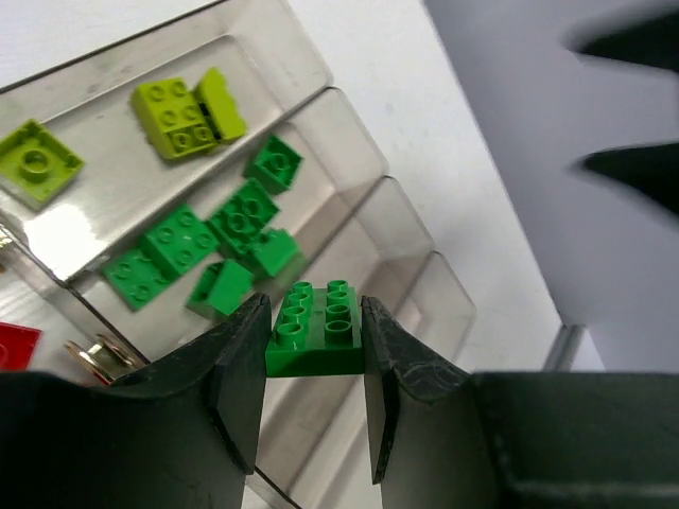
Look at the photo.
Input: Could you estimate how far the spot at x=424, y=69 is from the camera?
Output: 50.1 cm
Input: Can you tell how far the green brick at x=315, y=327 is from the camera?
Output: 14.7 cm
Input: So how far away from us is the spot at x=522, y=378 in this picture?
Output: 3.4 cm
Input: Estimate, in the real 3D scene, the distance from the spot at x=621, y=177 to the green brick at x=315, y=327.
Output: 16.5 cm
